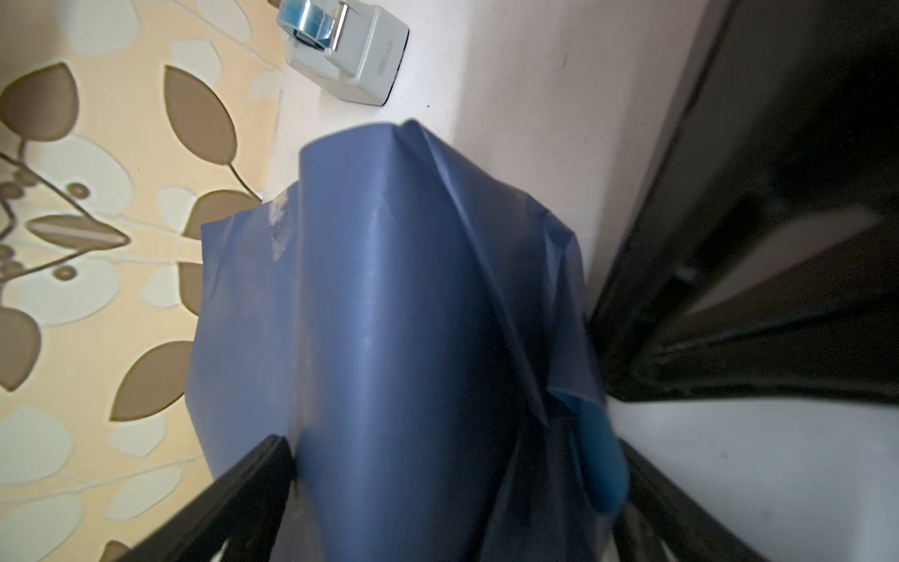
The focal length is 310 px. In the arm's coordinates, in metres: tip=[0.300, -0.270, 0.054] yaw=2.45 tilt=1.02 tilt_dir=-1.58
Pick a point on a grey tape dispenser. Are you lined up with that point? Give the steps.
Grey tape dispenser: at (350, 52)
Going straight down, the gripper lands at: (525, 437)
Error right in the picture ~ -0.084 m
Error up in the picture ~ 0.211 m
Picture right, in the arm's axes = (cos(yaw), sin(yaw)) = (cos(2.45), sin(2.45)) = (-0.770, 0.638)
Picture up, in the arm's axes = (-sin(yaw), cos(yaw)) = (-0.638, -0.770)
Move = error right * picture right + error up * picture up = -0.084 * (-0.770, 0.638) + 0.211 * (-0.638, -0.770) = (-0.070, -0.216) m
New position = tip + move = (0.300, -0.270) + (-0.070, -0.216) = (0.230, -0.486) m
Distance to move = sqrt((-0.070)**2 + (-0.216)**2) = 0.227 m
Lined up (within 0.02 m)? 0.227 >= 0.02, so no
